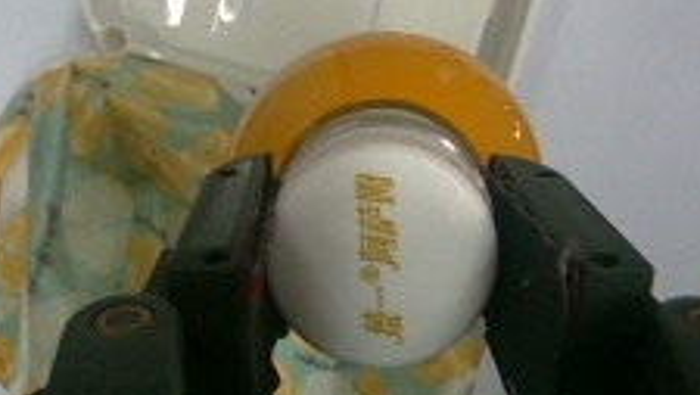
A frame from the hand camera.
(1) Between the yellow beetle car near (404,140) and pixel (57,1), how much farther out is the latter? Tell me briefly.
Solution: No yellow beetle car in view, so I can't say.
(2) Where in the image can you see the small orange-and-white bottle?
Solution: (381,225)
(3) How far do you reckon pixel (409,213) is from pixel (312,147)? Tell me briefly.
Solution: Straight line: 1.8 cm.
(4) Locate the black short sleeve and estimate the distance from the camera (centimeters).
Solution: The camera can't see the black short sleeve from here.
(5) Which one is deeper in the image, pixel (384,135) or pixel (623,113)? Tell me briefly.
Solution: Pixel (623,113).
